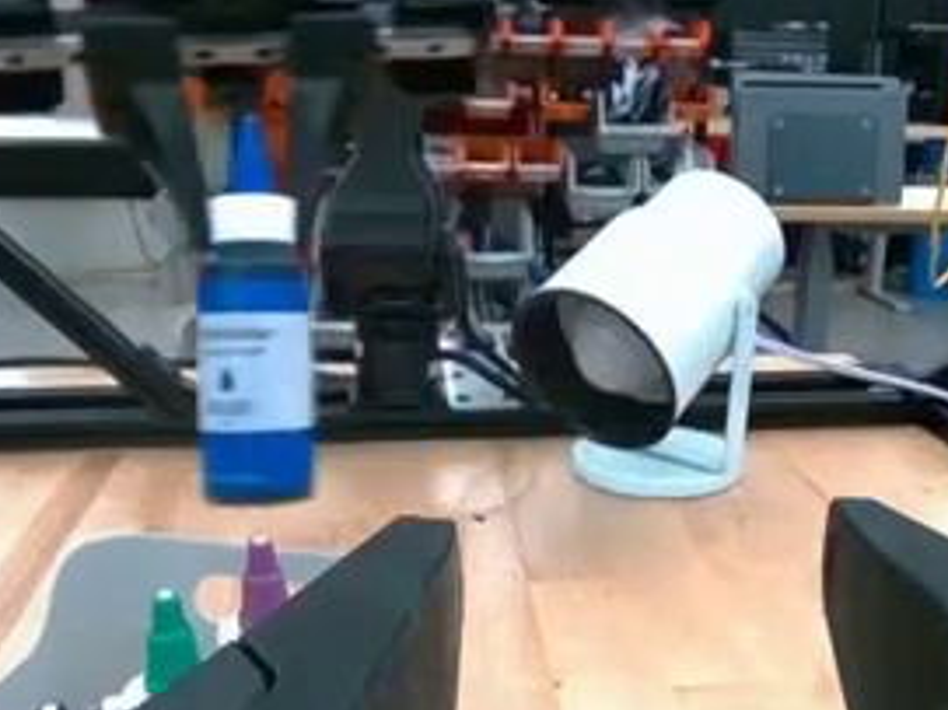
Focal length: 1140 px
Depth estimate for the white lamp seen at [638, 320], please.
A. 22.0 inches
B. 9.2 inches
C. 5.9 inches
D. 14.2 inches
A. 22.0 inches
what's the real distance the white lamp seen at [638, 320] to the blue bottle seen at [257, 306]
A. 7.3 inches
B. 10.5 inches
B. 10.5 inches
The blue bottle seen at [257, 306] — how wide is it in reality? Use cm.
3.1 centimeters
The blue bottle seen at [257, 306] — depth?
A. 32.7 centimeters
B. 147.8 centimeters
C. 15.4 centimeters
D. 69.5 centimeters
A. 32.7 centimeters
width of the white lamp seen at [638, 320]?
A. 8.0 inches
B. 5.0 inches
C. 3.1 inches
B. 5.0 inches
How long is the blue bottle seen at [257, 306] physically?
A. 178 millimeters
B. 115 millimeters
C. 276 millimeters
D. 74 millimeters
B. 115 millimeters
